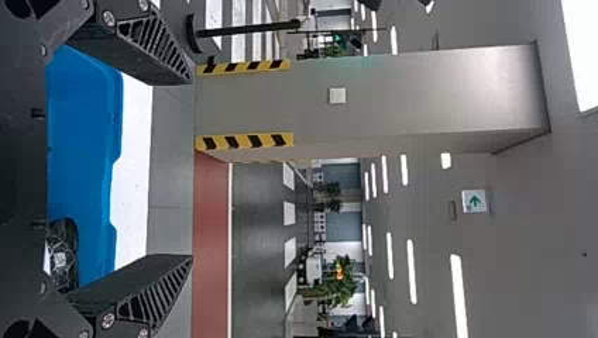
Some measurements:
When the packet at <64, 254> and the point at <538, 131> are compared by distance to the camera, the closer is the packet at <64, 254>.
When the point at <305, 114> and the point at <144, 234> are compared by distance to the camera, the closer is the point at <144, 234>.
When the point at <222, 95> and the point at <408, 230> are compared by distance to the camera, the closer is the point at <222, 95>.
